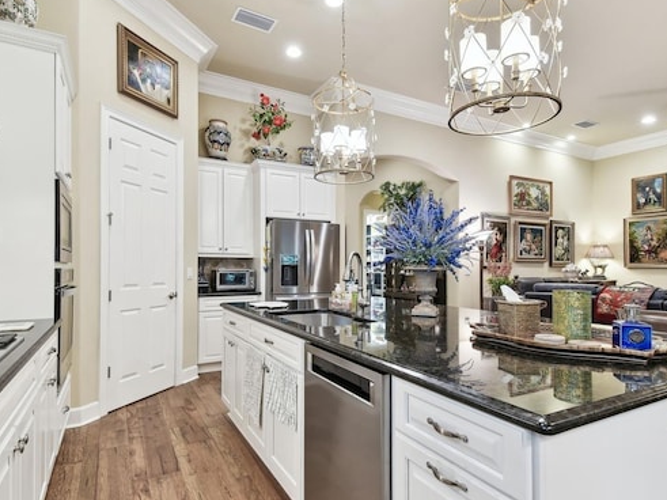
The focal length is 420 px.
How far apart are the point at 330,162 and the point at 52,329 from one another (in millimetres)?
2128

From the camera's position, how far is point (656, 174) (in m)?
7.22

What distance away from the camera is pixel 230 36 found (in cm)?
428

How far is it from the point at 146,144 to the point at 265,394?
265 centimetres

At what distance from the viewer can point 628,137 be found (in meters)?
7.48

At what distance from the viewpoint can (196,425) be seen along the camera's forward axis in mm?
3155

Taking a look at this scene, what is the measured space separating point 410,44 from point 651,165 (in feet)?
18.6

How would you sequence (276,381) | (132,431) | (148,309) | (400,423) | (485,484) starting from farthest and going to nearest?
(148,309)
(132,431)
(276,381)
(400,423)
(485,484)

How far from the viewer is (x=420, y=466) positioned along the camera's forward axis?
1248mm

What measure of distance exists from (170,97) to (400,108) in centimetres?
315

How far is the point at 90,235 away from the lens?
332 centimetres

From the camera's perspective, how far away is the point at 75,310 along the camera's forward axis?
316 centimetres

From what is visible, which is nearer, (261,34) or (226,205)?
(261,34)

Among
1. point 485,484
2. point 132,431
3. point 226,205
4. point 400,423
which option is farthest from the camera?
point 226,205

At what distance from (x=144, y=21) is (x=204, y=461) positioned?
3.69 m

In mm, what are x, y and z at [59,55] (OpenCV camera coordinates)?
(-1606, -1142, 2476)

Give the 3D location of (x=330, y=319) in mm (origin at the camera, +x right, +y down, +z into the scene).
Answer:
(-16, 454, 2728)

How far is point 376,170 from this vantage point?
7881 mm

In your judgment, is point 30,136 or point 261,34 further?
point 261,34

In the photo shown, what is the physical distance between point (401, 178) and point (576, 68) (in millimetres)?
3602

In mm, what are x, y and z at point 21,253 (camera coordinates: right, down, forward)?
(-1718, 18, 2337)

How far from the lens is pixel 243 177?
515cm
